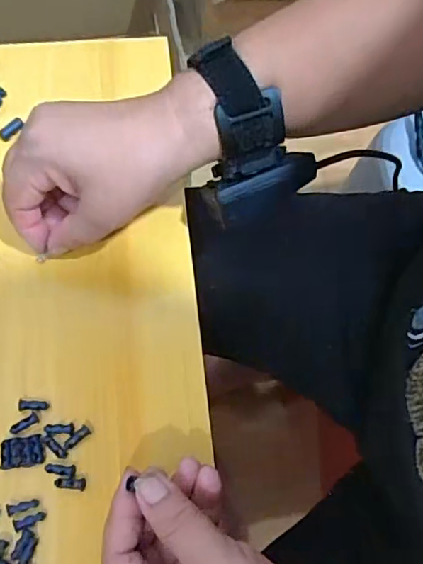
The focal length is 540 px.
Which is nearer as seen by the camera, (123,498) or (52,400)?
(123,498)

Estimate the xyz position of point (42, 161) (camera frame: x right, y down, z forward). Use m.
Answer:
(-0.089, -0.061, 0.301)

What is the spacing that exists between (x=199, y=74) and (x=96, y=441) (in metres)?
0.207

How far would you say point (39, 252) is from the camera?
14.18 inches

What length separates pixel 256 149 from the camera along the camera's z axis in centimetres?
31.7

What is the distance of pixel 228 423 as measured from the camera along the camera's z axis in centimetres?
45.2

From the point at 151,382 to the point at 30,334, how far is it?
3.17 inches

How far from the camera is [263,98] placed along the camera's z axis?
0.302 meters

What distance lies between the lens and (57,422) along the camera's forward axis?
30.6cm

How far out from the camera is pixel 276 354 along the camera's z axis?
1.540 feet

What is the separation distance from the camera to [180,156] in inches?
12.13

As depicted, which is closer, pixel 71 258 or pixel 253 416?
pixel 71 258

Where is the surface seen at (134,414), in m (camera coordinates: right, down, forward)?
(-0.046, 0.079, 0.315)

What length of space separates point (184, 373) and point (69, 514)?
4.10 inches

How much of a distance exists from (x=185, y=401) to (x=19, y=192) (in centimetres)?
15.2

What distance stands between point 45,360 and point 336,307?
25.3cm

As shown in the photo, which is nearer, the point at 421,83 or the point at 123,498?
the point at 123,498

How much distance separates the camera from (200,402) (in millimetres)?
320

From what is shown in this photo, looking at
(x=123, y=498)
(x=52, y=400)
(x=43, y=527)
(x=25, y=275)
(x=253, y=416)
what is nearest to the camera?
(x=123, y=498)

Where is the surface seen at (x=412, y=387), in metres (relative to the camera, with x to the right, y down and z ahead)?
(0.109, 0.057, 0.286)

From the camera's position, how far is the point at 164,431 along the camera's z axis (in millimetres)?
310

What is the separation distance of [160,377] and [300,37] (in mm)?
200

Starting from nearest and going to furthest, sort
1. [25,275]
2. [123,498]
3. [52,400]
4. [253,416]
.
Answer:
1. [123,498]
2. [52,400]
3. [25,275]
4. [253,416]
